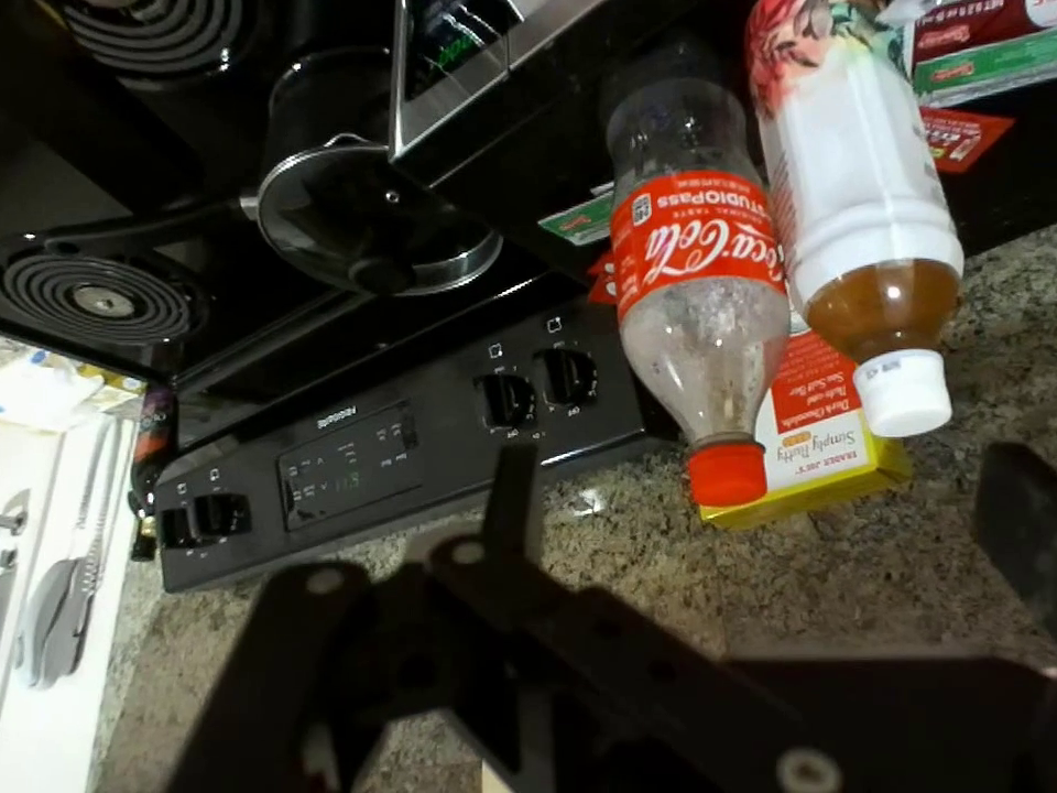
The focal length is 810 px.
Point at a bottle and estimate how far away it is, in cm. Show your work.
Pixel: (699, 268)
Opposite edges: (615, 281), (780, 262)
Size in pixels = √((780 - 615)² + (281 - 262)²) = 166 px
Real size ≈ 6.9 cm
Distance = focal length · real size / size in pixels = 810 · 6.9 / 166 = 33.7 cm
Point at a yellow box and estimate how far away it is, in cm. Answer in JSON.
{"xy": [831, 464], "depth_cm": 51.7}
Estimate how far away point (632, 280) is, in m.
0.33
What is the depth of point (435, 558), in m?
0.12
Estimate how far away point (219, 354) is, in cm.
109.9
